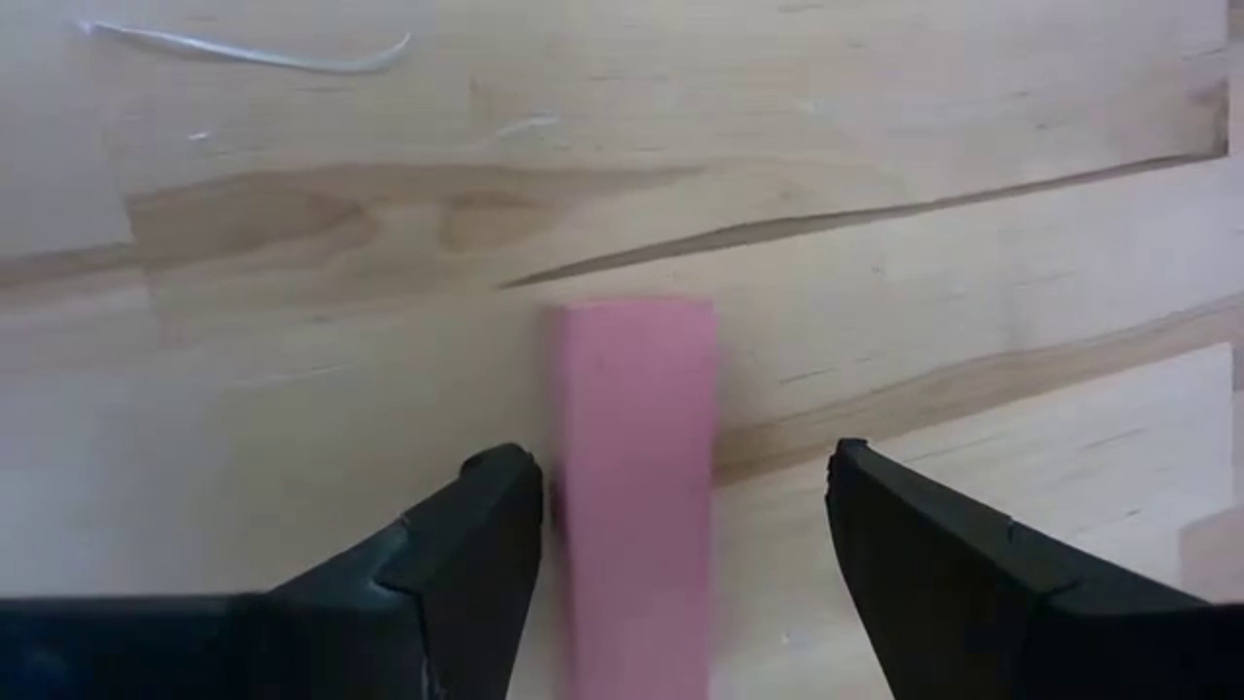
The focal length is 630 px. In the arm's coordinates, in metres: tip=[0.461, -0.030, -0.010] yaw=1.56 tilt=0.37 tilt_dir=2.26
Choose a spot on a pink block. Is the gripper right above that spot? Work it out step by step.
Pink block: pixel (632, 489)
Spot straight below the gripper: (685, 465)
Gap right in the picture ≈ -0.012 m
Gap up in the picture ≈ 0.000 m
Picture right, in the arm's axes = (cos(yaw), sin(yaw)) = (cos(1.56), sin(1.56)) = (0.011, 1.000)
Picture up, in the arm's axes = (-sin(yaw), cos(yaw)) = (-1.000, 0.011)
Move = gap right × picture right + gap up × picture up = -0.012 × (0.011, 1.000) + 0.000 × (-1.000, 0.011) = (0.000, -0.012) m
New position = tip + move = (0.461, -0.030) + (0.000, -0.012) = (0.461, -0.042) m
Length of the move = √(0.000² + (-0.012)²) = 0.012 m
Lined up (within 0.02 m)? 0.012 < 0.02, so yes
